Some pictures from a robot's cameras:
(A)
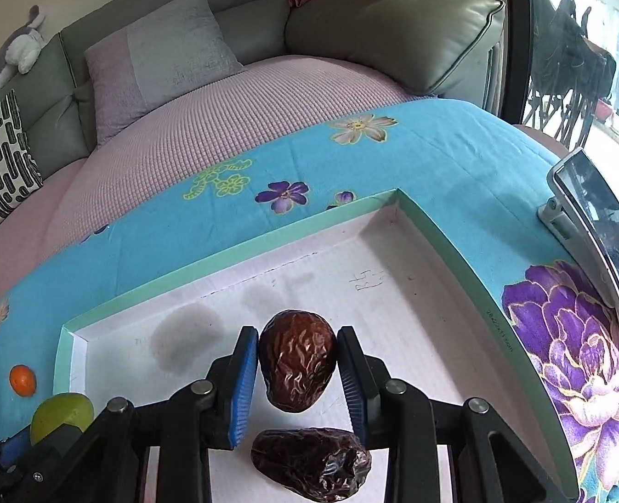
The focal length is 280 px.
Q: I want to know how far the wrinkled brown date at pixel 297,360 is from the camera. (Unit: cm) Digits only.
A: 9.8
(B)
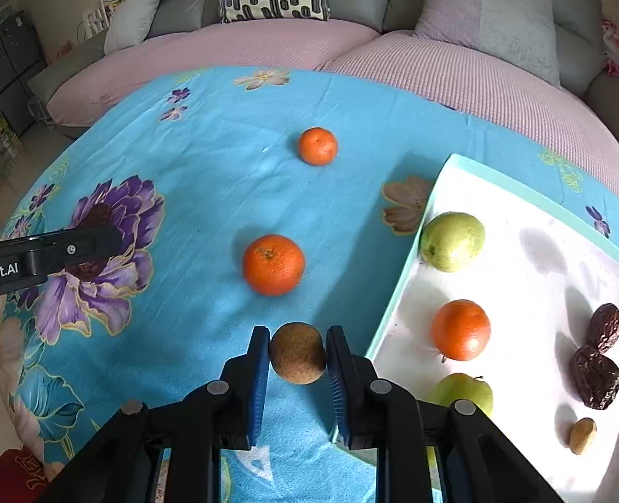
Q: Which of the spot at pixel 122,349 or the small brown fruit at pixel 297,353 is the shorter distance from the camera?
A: small brown fruit at pixel 297,353
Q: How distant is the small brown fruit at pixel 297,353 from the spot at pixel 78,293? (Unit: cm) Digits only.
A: 21.0
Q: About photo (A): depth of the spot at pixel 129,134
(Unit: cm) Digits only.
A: 47.3
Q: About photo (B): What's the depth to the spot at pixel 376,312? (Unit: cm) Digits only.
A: 16.7
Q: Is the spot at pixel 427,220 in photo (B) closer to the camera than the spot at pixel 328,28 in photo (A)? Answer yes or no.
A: yes
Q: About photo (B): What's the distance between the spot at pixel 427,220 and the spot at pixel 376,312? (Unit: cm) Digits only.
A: 7.0
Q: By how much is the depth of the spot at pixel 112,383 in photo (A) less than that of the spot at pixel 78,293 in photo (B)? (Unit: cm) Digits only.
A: 2.7
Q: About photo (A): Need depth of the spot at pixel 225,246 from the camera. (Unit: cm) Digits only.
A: 21.8
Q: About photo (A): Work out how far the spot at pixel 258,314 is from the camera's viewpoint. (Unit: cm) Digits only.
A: 17.4
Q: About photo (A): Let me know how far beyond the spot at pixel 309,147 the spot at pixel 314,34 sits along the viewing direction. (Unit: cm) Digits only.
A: 26.9
